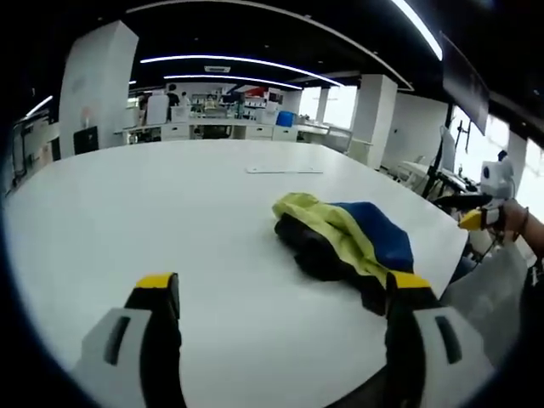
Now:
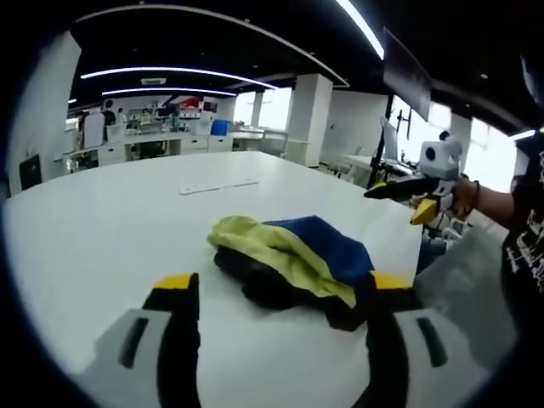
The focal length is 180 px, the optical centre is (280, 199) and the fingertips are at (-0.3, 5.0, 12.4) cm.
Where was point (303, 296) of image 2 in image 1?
[346, 272]
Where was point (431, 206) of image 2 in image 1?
[476, 215]
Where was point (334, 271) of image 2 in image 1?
[378, 253]
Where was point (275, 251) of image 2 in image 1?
[331, 227]
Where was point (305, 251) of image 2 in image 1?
[356, 231]
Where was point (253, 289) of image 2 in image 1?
[304, 258]
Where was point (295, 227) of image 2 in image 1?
[351, 209]
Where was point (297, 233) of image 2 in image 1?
[353, 214]
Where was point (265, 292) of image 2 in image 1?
[314, 262]
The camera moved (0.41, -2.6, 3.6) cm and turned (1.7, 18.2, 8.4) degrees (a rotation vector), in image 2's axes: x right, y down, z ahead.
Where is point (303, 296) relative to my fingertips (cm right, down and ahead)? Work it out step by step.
In image 1: (346, 272)
Lens distortion: too large to triangulate
Depth ≈ 20.7 cm
Right of the camera ≈ 3.1 cm
Down from the camera ≈ 12.6 cm
From the fingertips = (right, down, depth) - fingertips = (3.1, 12.6, 20.7) - (-0.3, 5.0, 12.4) = (3.4, 7.6, 8.3) cm
Would closing now pinch that exact spot? no
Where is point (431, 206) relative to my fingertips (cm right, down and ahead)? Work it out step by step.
In image 1: (476, 215)
Lens distortion: too large to triangulate
Depth ≈ 19.1 cm
Right of the camera ≈ 21.9 cm
Down from the camera ≈ 0.9 cm
From the fingertips = (right, down, depth) - fingertips = (21.9, 0.9, 19.1) - (-0.3, 5.0, 12.4) = (22.2, -4.1, 6.7) cm
Would closing now pinch that exact spot? no
